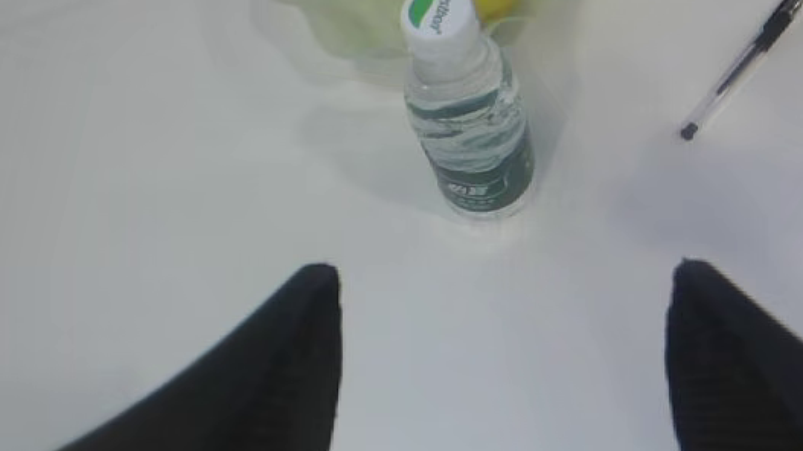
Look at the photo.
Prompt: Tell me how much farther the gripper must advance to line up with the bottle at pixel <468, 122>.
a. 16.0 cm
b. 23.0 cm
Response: b

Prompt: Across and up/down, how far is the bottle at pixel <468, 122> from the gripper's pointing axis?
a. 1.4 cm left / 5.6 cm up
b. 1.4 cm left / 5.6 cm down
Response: b

